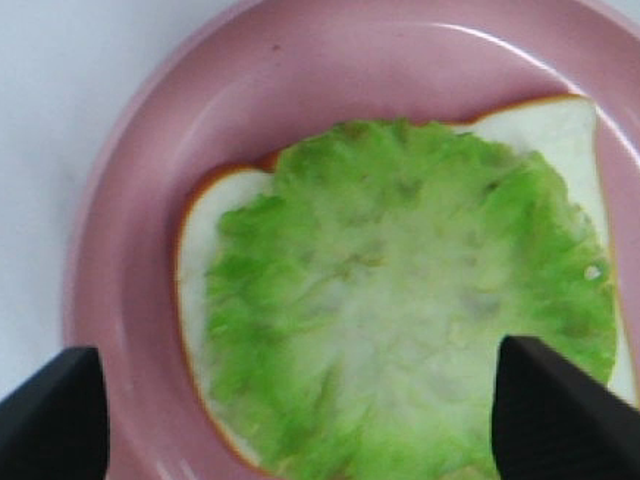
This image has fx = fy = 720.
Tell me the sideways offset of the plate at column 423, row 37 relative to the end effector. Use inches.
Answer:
1.6 inches right.
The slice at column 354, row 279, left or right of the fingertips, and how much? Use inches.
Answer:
0.7 inches right.
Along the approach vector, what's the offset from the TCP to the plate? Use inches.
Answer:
4.9 inches.
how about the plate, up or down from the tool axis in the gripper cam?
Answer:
Up.
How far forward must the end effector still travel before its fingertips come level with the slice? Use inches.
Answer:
3.2 inches.
